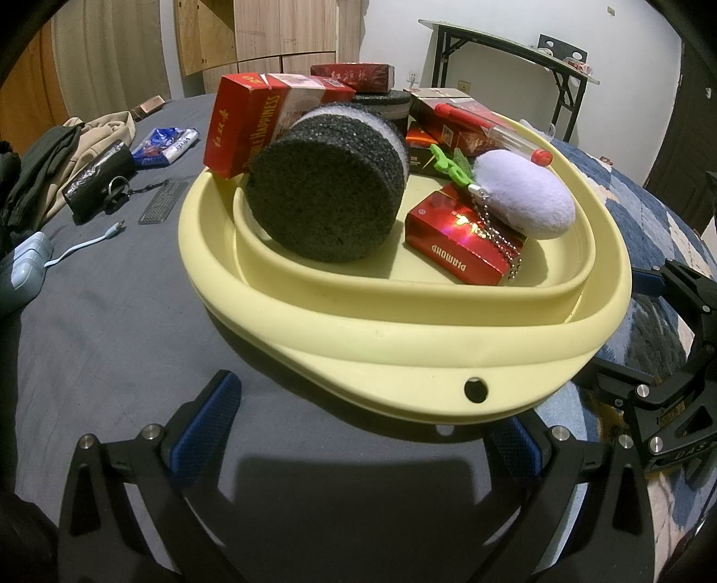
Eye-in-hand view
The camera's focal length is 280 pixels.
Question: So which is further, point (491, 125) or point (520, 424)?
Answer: point (491, 125)

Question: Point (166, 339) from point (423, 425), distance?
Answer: about 120 mm

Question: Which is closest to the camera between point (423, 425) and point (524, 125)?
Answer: point (423, 425)

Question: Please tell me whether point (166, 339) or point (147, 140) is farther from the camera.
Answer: point (147, 140)

